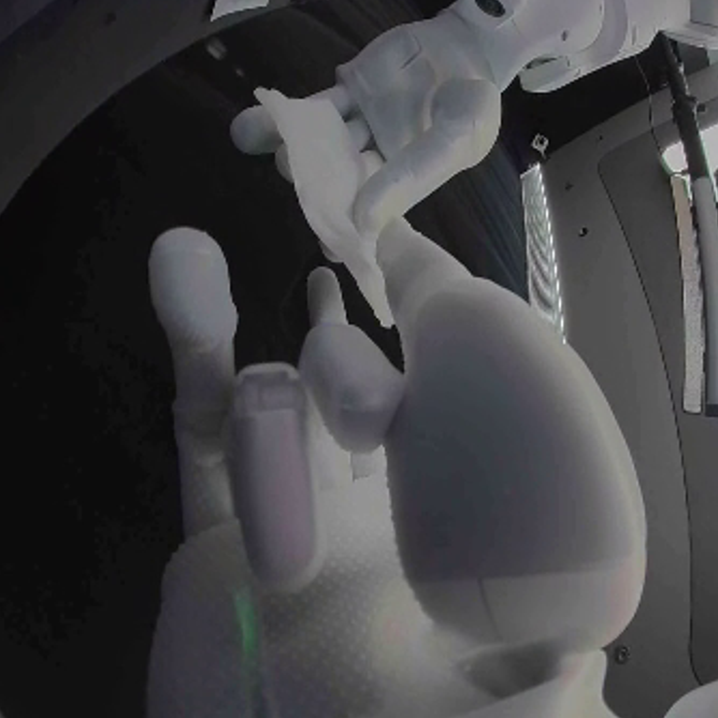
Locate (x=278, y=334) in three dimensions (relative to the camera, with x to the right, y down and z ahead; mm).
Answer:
(-163, -39, 578)

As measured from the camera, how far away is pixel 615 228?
1296 millimetres

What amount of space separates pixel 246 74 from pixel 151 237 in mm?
473

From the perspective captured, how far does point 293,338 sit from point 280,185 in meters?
0.299

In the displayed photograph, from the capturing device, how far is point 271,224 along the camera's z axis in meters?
0.604

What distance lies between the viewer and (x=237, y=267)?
54.3 centimetres

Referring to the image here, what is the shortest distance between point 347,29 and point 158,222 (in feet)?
3.704

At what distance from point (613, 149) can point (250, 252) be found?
267.4 cm

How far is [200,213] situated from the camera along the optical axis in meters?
0.507

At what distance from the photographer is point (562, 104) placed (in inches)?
70.74

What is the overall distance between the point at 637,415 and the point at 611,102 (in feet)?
7.861

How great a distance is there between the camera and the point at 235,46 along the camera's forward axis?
603 millimetres

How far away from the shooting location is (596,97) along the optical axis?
1.588 m

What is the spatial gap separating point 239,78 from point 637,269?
6.406 ft

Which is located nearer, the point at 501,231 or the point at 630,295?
the point at 630,295

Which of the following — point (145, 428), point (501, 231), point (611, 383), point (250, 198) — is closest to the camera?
point (145, 428)

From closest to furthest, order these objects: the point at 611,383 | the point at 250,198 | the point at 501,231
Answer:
1. the point at 250,198
2. the point at 611,383
3. the point at 501,231

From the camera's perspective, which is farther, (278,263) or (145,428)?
(278,263)

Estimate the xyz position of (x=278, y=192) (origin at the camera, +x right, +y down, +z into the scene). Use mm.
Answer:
(-195, -308, 627)

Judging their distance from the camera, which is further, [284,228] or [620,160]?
[620,160]

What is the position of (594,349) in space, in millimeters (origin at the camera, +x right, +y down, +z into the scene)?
(1226, -29, 1196)

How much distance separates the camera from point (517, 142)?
2.193m

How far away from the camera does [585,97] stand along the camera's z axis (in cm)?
164.6
